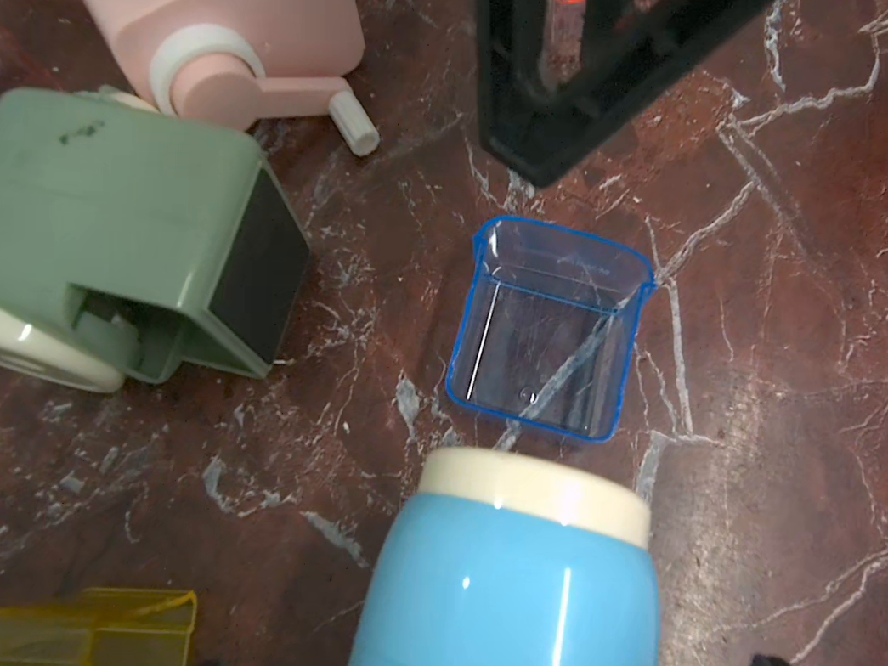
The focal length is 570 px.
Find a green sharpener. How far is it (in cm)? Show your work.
Pixel: (112, 252)
Opposite edges: (78, 387), (152, 111)
Apparent span = √((152 − 78)² + (387 − 111)²) = 286 px
True span ≈ 7.2 cm
Distance = focal length × true span / apparent span = 570 × 7.2 / 286 = 14.3 cm
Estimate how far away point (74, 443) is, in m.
0.181
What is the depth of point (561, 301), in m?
0.200
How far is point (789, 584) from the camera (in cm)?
17.5
